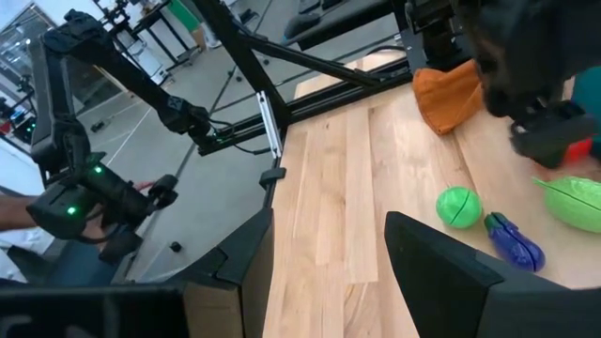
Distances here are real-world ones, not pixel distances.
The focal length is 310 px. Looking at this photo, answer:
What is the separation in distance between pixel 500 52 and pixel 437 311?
8.54 inches

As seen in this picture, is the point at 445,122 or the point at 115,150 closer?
the point at 445,122

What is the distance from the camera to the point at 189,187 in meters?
2.530

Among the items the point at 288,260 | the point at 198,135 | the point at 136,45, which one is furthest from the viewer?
the point at 136,45

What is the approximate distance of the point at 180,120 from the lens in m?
0.758

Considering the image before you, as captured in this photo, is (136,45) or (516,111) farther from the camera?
(136,45)

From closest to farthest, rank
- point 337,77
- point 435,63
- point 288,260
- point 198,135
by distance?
point 288,260 → point 435,63 → point 337,77 → point 198,135

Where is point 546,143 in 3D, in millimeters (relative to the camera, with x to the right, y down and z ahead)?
(215, -25, 261)

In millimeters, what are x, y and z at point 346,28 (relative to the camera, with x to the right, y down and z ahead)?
(150, -431, 913)

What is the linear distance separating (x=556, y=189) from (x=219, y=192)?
2.136m

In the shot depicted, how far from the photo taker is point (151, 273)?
6.594 ft

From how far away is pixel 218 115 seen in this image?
10.789 feet

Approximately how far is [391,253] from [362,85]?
0.603 meters

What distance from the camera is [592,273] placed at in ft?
0.955

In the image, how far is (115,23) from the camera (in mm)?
4726

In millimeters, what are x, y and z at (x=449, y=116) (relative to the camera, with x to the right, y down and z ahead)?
(246, -89, 489)

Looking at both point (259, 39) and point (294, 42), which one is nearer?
point (259, 39)

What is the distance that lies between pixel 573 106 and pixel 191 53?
583.2 centimetres

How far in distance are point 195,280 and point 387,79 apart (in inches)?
25.46

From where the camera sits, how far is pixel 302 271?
44.9 cm

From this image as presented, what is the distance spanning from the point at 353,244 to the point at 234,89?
3375 mm

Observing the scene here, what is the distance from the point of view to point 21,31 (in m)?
4.612

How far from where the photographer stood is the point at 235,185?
2235 millimetres
